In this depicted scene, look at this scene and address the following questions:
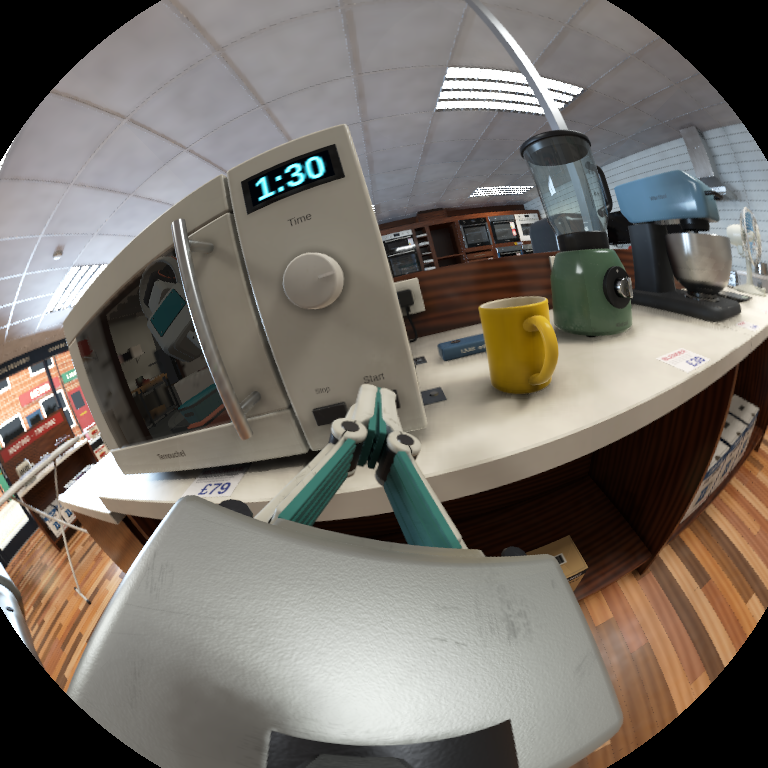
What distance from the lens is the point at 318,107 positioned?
1.073 metres

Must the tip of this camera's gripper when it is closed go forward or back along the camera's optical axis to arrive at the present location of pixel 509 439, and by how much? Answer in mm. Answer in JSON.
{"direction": "forward", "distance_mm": 32}

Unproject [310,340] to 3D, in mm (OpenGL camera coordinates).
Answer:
(-58, 34, -203)

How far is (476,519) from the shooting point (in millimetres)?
881

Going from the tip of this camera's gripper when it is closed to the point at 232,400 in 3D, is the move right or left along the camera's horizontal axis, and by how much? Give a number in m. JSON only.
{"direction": "left", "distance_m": 0.106}

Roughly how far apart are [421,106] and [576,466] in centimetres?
254.4

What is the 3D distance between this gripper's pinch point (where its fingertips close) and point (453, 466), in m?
0.079

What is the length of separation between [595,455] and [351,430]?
112.9 centimetres

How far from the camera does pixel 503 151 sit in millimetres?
2097

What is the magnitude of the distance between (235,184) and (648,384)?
447mm

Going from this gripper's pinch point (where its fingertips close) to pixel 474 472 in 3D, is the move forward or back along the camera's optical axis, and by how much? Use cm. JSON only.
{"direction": "forward", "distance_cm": 2.2}

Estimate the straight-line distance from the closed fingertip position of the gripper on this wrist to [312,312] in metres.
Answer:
0.091

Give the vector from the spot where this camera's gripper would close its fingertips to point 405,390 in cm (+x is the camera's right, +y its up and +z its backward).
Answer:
(2.4, 1.3, -4.6)

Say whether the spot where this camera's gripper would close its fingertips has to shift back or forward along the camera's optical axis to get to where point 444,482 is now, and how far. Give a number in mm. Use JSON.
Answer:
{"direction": "forward", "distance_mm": 25}

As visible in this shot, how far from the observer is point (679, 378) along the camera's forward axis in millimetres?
171

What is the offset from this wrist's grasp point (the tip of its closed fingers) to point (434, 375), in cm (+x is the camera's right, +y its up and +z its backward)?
(8.1, 3.1, -21.6)

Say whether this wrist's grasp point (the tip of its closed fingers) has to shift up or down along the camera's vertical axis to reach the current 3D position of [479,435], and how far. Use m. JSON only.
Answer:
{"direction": "down", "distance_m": 0.027}

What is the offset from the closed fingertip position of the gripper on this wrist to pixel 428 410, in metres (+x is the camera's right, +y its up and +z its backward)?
(0.056, -0.011, -0.121)

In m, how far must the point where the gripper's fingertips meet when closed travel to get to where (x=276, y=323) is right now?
0.107

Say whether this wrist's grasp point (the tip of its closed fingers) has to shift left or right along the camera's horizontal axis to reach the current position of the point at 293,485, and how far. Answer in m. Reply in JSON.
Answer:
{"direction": "left", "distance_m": 0.025}
